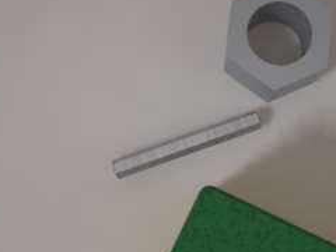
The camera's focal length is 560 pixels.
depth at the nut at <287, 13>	18.4 centimetres.
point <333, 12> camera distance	19.4 centimetres.
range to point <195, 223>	14.2 centimetres.
